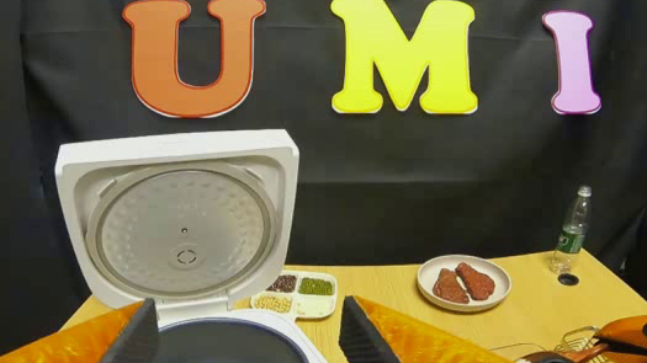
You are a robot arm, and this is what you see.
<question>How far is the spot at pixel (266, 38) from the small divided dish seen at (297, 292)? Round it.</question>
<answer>approx 0.56 metres</answer>
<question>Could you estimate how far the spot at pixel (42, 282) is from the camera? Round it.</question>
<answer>Depth: 0.74 metres.</answer>
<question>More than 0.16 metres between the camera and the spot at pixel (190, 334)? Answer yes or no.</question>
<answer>Yes.</answer>
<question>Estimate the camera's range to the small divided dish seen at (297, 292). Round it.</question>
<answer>It's roughly 0.69 metres from the lens.</answer>
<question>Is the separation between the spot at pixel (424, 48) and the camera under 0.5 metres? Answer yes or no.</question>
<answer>No.</answer>
